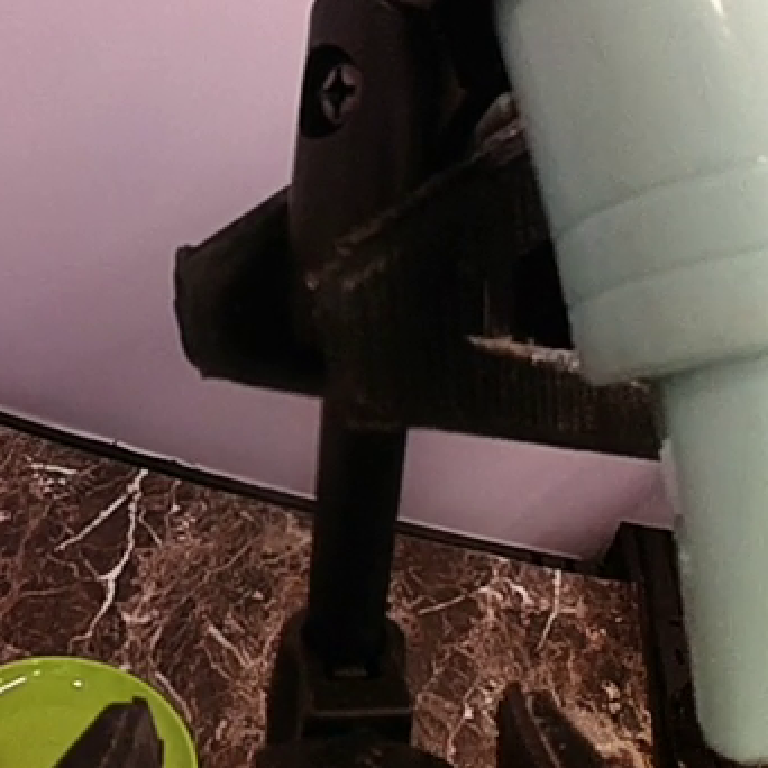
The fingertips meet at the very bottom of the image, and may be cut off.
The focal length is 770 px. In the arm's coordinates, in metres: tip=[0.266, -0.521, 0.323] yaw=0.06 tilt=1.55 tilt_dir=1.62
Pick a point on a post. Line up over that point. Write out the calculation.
Post: pixel (351, 504)
Going straight down, the gripper lands at: (326, 734)
Offset right in the image ≈ -0.001 m
Offset up in the image ≈ 0.020 m
Image right, in the arm's axes = (cos(yaw), sin(yaw)) = (cos(0.06), sin(0.06)) = (0.998, 0.060)
Image up, in the arm's axes = (-sin(yaw), cos(yaw)) = (-0.060, 0.998)
Move = offset right · image right + offset up · image up = -0.001 · (0.998, 0.060) + 0.020 · (-0.060, 0.998) = (-0.002, 0.020) m
Target = tip + move = (0.266, -0.521) + (-0.002, 0.020) = (0.264, -0.501) m
Distance to move = √((-0.002)² + 0.020²) = 0.02010 m
Lined up already (within 0.02 m)? 0.02010 ≥ 0.02, so no
